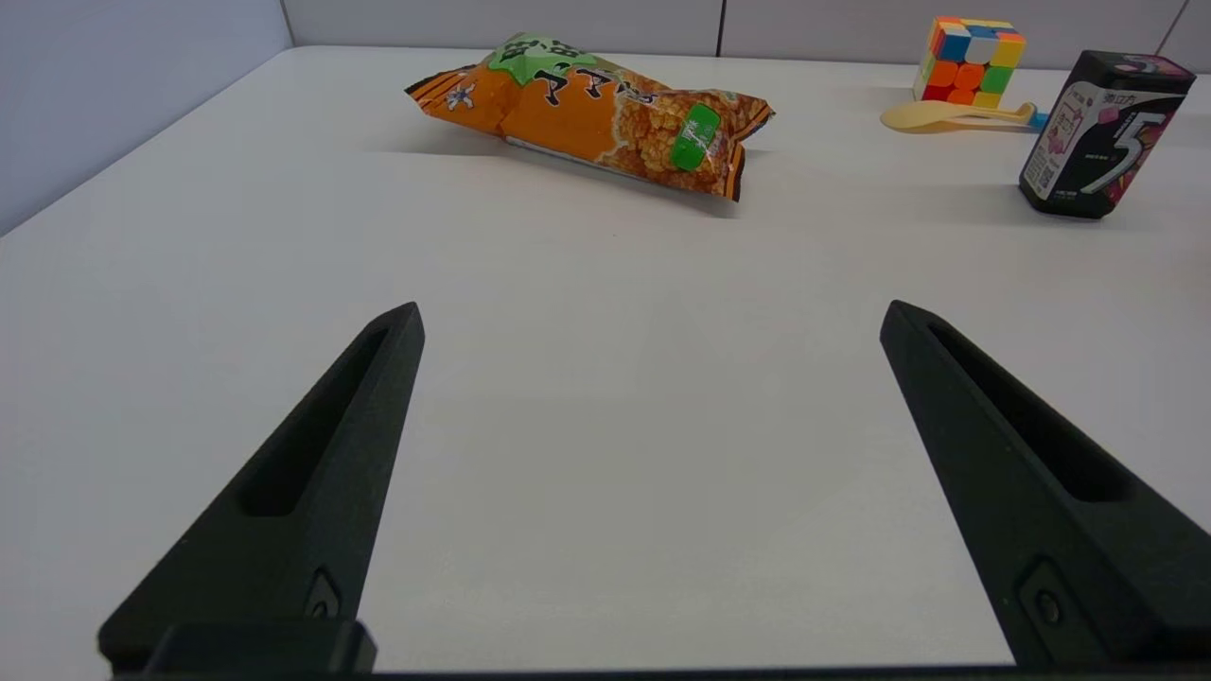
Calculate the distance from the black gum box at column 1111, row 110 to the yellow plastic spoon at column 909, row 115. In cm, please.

The direct distance between the black gum box at column 1111, row 110 and the yellow plastic spoon at column 909, row 115 works out to 16.0 cm.

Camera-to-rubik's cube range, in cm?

The scene depth at the rubik's cube is 44.9 cm.

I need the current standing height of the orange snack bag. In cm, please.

The orange snack bag rises 5.9 cm from the table.

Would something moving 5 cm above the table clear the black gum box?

No

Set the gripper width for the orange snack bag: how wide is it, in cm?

The breadth of the orange snack bag is about 6.5 cm.

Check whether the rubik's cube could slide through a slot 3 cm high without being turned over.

No

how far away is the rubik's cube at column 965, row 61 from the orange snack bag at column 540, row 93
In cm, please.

Straight-line distance, the orange snack bag at column 540, row 93 to the rubik's cube at column 965, row 61: 32.1 cm.

